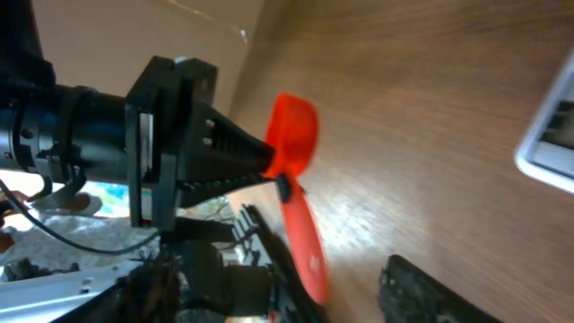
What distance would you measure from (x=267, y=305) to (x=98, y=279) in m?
0.190

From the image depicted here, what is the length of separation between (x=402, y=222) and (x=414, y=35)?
188mm

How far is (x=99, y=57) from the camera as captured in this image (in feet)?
2.274

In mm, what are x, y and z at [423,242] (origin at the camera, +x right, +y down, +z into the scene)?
(116, 68, 241)

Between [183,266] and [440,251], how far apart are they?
0.249 meters

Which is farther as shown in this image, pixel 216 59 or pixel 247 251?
pixel 216 59

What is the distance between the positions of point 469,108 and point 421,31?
0.342 ft

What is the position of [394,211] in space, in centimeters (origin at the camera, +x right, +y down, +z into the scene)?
(10.3, 4.7, 27.4)

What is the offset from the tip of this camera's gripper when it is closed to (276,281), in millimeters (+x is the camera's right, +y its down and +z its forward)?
(-10, 118, 274)

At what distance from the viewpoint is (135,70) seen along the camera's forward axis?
2.392 ft

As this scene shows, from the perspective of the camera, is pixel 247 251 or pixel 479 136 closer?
pixel 479 136

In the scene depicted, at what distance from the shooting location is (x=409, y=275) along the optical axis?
0.076 metres

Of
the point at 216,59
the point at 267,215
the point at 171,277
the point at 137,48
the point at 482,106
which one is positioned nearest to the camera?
the point at 171,277

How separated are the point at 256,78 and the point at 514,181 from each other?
23.33 inches

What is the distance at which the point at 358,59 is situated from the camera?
14.49 inches

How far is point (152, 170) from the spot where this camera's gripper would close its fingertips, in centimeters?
11.0

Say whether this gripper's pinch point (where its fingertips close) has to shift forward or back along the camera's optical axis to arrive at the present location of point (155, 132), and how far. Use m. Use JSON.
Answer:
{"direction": "forward", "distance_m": 0.062}

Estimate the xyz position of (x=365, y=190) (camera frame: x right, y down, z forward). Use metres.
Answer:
(0.087, 0.032, 0.312)

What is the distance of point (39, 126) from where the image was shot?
15.1 centimetres

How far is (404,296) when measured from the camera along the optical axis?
0.078 m

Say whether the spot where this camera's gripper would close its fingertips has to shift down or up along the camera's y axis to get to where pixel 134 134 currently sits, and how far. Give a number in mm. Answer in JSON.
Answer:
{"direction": "up", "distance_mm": 49}

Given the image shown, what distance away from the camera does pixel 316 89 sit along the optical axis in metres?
0.444

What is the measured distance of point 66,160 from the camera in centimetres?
15.8

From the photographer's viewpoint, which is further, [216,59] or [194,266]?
[216,59]

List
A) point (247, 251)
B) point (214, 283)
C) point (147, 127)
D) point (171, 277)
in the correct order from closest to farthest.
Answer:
point (171, 277) → point (147, 127) → point (214, 283) → point (247, 251)

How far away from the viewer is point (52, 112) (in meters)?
0.154

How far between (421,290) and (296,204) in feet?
0.223
